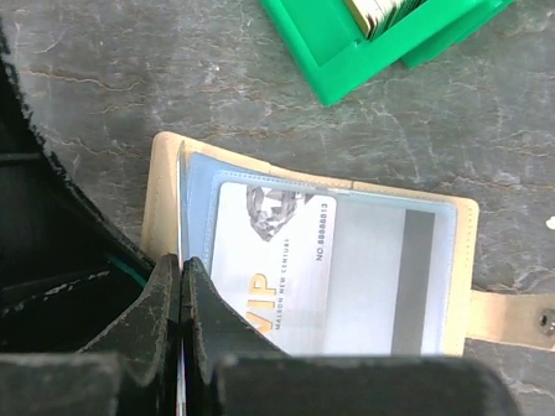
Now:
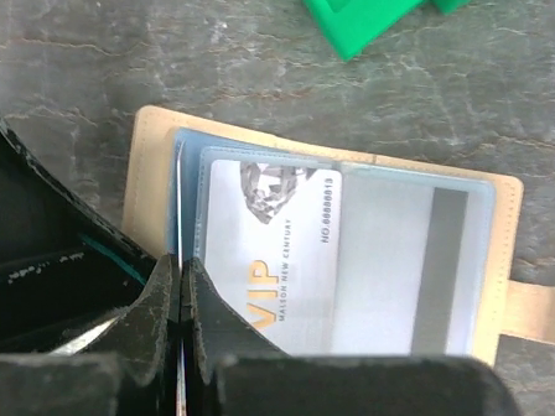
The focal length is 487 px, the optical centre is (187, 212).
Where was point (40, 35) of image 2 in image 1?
[45, 68]
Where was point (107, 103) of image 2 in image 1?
[107, 134]
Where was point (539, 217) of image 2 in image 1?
[489, 248]
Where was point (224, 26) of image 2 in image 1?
[217, 69]
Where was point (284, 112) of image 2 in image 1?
[269, 148]
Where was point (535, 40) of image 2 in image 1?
[484, 94]
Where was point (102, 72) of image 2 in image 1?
[103, 105]
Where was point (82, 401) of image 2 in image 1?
on the gripper
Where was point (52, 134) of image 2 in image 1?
hidden
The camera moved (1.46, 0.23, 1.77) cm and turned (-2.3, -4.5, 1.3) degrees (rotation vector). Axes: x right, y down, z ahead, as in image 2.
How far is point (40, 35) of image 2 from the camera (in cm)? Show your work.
Match in image 1: (45, 68)
Lens distortion: small
Corrected for the turn = (45, 68) rotated by (2.3, 4.5, -1.3) degrees = (81, 52)
Parallax in x = 81 - 40 = 41 px
Pixels from centre = 81 - 187 = -106 px
Depth = (focal length * move right - pixels from centre * move ahead) / parallax = (487 * 1.46 - (-106) * 1.77) / 41 = (711.02 - (-187.62)) / 41 = 898.64 / 41 = 21.9 cm
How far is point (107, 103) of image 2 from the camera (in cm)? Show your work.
Match in image 1: (107, 134)
Lens distortion: small
Corrected for the turn = (107, 134) rotated by (2.3, 4.5, -1.3) degrees = (143, 116)
Parallax in x = 143 - 107 = 36 px
Pixels from centre = 143 - 187 = -44 px
Depth = (focal length * move right - pixels from centre * move ahead) / parallax = (487 * 1.46 - (-44) * 1.77) / 36 = (711.02 - (-77.88)) / 36 = 788.9 / 36 = 21.9 cm
